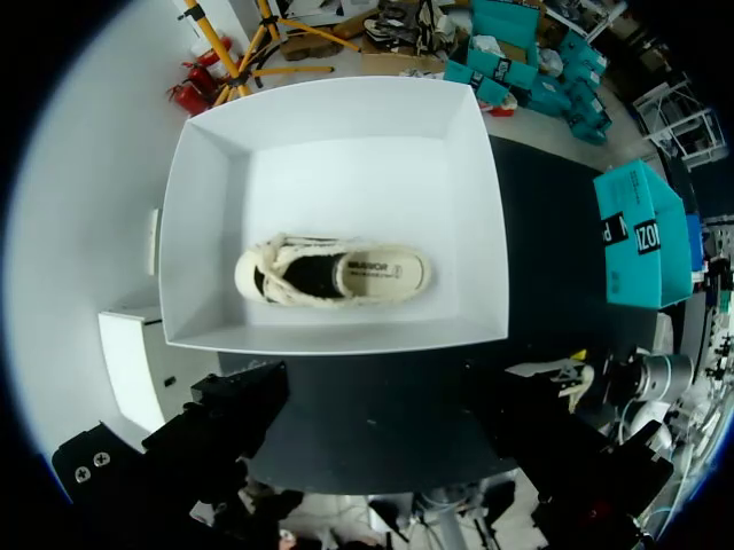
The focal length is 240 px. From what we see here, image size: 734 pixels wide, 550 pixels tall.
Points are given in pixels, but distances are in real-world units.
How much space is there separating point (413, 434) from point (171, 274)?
43.5cm

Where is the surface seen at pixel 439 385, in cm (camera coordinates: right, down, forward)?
(10.3, 16.3, 34.5)

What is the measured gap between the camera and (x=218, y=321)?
1.064ft

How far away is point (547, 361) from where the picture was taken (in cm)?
34.7

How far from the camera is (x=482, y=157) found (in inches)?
8.67

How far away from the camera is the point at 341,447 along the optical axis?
34.5 centimetres

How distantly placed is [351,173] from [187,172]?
247 millimetres

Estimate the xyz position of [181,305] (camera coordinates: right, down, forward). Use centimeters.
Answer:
(-25.2, 3.1, 24.3)

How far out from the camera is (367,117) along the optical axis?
0.930ft

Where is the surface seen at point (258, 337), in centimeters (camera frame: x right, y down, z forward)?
(-13.7, 6.7, 26.0)

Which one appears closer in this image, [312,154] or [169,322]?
[169,322]

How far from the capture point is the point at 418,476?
0.346 metres

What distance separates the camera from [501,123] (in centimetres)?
112.7

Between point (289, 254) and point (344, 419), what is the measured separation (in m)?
0.271

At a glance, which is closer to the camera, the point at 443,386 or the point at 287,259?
the point at 287,259

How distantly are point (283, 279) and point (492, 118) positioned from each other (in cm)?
157.0

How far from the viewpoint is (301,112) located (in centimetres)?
25.6

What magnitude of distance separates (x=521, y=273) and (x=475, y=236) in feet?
0.485

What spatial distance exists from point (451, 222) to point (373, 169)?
0.143m

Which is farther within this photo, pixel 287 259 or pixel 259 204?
pixel 259 204

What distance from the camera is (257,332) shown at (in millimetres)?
286
